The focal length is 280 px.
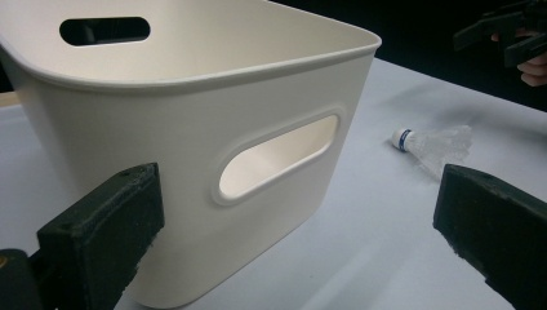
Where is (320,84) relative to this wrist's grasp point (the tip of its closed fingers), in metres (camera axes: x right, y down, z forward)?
(0.014, -0.043, 0.027)

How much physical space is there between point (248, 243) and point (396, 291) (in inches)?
4.39

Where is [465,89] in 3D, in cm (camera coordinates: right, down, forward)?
(38.5, -13.2, 56.0)

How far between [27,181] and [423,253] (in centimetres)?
34.2

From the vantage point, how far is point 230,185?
10.18 inches

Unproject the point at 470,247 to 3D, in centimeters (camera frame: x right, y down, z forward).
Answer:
(5.6, 2.6, 7.9)

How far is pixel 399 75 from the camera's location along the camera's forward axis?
0.58 m

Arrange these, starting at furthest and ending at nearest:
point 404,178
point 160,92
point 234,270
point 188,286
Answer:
point 404,178, point 234,270, point 188,286, point 160,92

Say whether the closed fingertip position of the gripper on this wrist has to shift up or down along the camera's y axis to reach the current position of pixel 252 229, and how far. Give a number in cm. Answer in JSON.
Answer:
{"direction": "down", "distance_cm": 3.9}

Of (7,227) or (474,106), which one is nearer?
(7,227)

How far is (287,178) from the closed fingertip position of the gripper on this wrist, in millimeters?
57

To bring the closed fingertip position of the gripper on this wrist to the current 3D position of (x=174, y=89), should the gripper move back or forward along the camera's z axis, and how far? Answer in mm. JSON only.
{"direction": "back", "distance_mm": 25}

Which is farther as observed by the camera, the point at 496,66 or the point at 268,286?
the point at 496,66

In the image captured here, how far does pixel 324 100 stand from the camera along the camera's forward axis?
0.15 meters

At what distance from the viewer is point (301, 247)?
21.8 centimetres

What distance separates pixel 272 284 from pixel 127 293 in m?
0.09

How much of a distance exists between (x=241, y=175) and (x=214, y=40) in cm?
15.0

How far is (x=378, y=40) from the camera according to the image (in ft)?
0.55

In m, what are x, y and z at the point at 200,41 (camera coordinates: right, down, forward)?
(-0.082, -0.128, 0.315)

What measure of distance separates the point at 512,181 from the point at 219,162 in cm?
36.7

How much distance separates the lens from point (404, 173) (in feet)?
1.03

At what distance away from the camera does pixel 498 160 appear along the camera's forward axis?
1.176 ft

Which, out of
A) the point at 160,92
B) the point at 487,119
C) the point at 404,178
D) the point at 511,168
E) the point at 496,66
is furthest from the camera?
the point at 496,66

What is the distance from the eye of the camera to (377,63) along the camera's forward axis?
0.63 metres

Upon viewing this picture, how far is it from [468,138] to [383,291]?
217 mm

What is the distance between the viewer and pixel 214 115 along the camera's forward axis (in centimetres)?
10.4

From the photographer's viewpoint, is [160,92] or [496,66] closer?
[160,92]
